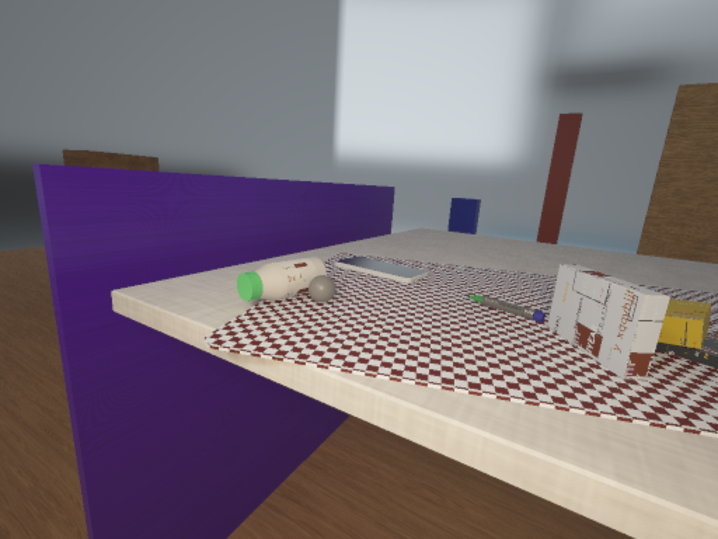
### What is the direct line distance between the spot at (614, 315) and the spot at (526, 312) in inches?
4

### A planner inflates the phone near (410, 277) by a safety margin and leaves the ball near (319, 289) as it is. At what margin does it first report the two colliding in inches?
5

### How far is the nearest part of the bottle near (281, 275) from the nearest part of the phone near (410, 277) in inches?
5

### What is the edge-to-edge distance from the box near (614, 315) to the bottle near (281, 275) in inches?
10

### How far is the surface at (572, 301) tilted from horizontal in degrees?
90

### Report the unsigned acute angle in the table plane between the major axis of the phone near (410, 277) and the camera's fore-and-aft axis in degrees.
54

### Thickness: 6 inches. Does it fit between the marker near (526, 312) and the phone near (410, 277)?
no

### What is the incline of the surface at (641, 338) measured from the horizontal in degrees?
89

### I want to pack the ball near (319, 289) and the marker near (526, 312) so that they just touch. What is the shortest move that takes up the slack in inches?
7

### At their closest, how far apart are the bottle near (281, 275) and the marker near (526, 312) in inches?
7

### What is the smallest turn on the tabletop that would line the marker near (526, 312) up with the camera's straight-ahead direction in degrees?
45

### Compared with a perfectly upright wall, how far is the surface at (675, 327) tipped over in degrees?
0

